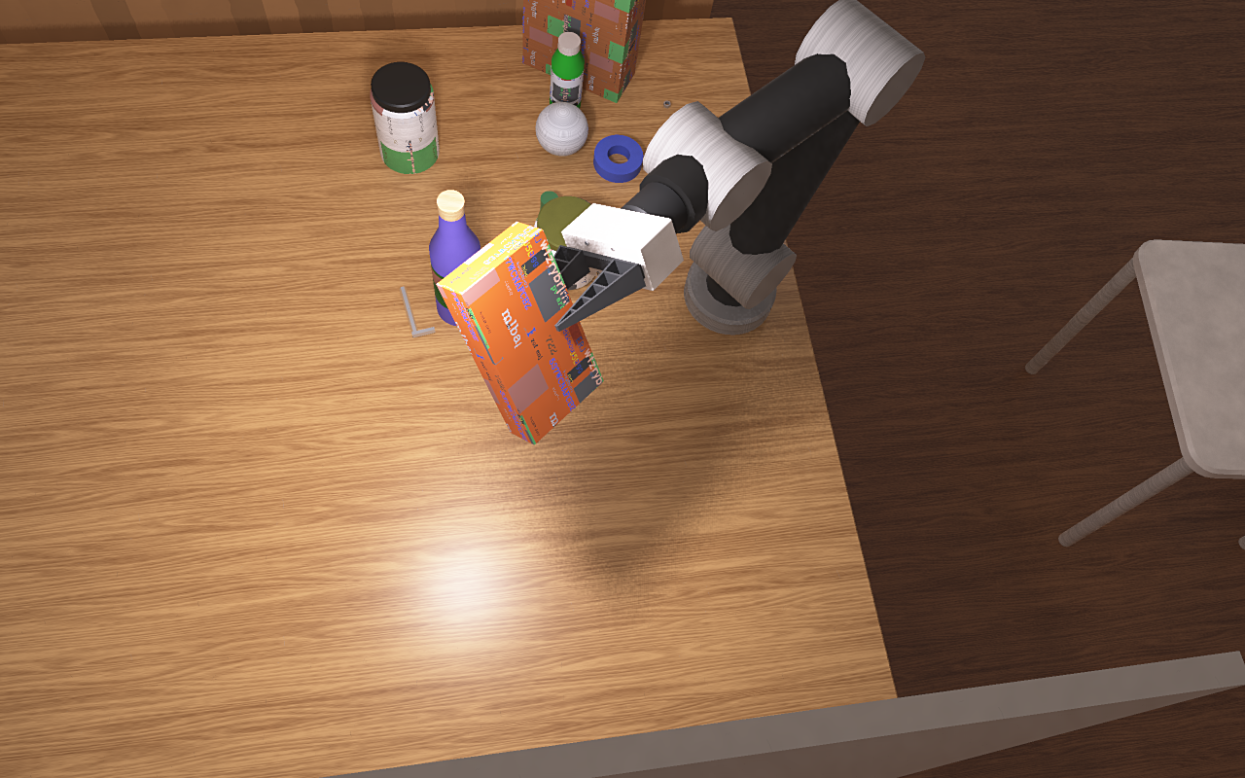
Guess how far the hex key seen at (411, 317) is from the lens. Report lengths in metres. Just the number.
=> 1.33
If I'm looking through this camera, how far away is the spot at pixel (543, 406)? Report lengths in metres. Just the number.
=> 0.96
Quick check: how far is the hex key seen at (411, 317) from the spot at pixel (734, 242)? Report lengths in metres. Just the number.
=> 0.42
